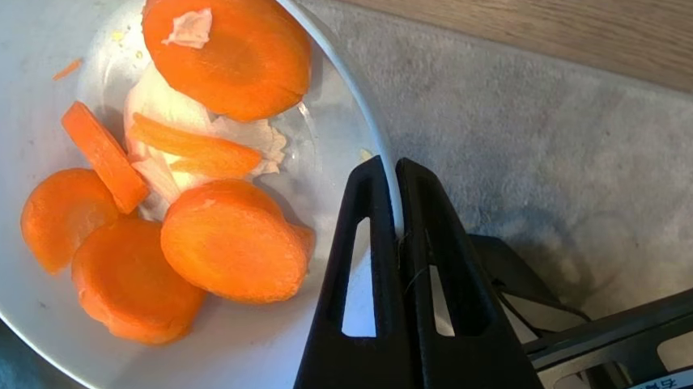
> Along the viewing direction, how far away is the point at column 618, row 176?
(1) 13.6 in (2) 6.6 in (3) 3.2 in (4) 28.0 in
(4) 28.0 in
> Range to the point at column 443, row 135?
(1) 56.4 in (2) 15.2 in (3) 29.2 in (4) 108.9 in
(3) 29.2 in
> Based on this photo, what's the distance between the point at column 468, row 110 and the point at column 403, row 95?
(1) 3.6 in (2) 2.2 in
(1) 3.6 in
